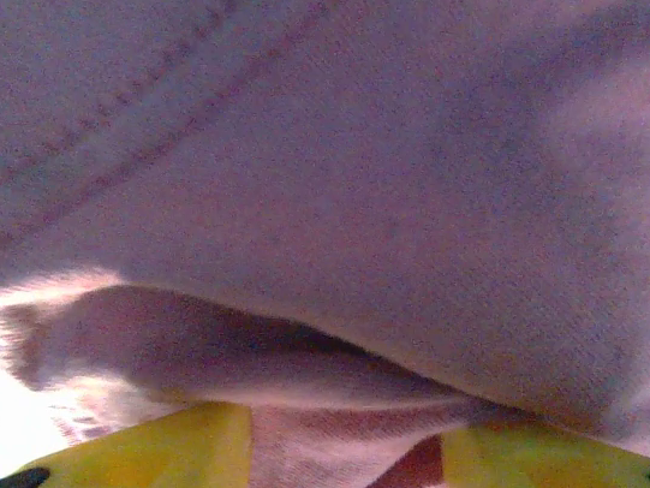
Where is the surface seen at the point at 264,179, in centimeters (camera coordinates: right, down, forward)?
(-0.8, -0.9, 6.7)

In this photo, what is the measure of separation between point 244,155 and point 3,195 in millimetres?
34

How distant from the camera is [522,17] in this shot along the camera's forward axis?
2.50 inches

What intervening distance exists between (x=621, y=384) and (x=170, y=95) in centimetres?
8.2

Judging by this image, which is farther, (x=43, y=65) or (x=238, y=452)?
(x=238, y=452)

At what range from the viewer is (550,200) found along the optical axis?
6.9 centimetres

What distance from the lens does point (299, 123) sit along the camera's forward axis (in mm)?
66

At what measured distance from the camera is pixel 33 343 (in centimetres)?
7.9

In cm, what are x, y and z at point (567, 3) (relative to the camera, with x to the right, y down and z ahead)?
(3.3, -3.3, 6.3)

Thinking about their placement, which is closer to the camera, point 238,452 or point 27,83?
point 27,83

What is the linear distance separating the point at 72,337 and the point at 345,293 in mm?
46

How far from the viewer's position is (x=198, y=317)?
77 millimetres

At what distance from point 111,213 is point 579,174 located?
69 millimetres

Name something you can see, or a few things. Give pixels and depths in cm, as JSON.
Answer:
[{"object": "pink t-shirt", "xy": [339, 204], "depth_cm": 6.8}]

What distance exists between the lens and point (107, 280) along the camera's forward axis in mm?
69

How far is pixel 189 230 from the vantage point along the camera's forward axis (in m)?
0.068

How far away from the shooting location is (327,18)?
6.3 cm
